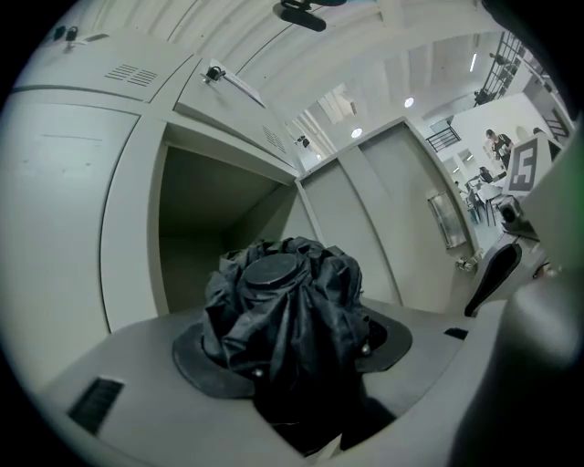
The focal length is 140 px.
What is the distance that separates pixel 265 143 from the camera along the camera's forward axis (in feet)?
0.762

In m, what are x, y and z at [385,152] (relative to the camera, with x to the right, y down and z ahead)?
(0.168, -0.145, 0.202)

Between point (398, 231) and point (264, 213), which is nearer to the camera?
point (398, 231)

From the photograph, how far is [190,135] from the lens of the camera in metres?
0.118

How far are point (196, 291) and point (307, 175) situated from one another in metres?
0.480

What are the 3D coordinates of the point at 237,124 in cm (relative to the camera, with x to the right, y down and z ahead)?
(-9.0, -17.7, 18.2)

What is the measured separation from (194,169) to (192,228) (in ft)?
0.893

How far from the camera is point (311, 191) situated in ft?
0.930

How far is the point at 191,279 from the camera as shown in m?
0.381

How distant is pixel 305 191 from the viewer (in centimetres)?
28.9

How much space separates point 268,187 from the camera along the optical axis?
32.7 centimetres

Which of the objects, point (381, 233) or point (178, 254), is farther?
point (178, 254)

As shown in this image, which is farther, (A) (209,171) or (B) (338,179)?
(B) (338,179)

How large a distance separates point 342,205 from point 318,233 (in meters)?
0.070

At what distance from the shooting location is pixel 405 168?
0.186 metres

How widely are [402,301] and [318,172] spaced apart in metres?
0.289

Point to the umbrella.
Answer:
(283, 300)

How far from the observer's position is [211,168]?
19.9cm
